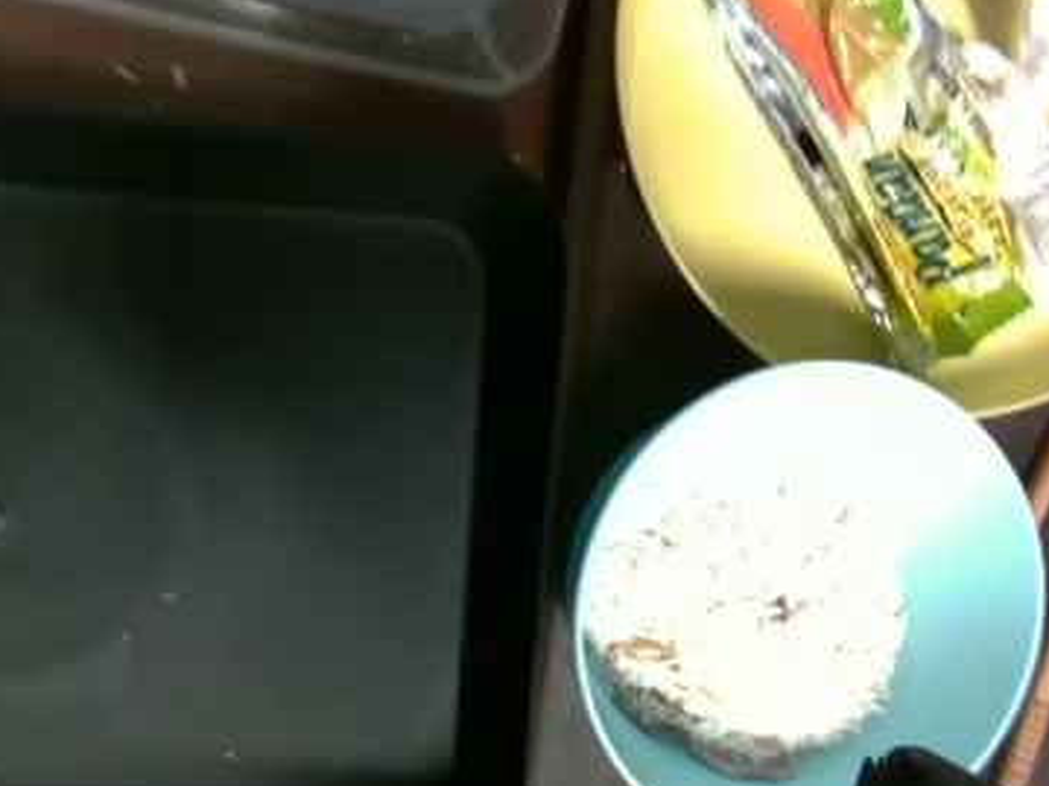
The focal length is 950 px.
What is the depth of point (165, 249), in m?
0.240
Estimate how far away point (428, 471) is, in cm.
25.5
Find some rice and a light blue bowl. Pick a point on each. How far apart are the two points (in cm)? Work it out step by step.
Rice: at (743, 591), depth ≈ 26.9 cm
Light blue bowl: at (848, 430), depth ≈ 25.3 cm
Offset in the image plane ≈ 5.0 cm
Depth offset = 26.9 - 25.3 = 1.6 cm
Distance = sqrt(offset in the image plane^2 + depth offset^2) = sqrt(5.0^2 + 1.6^2) = 5.2 cm
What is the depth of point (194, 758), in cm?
25.2
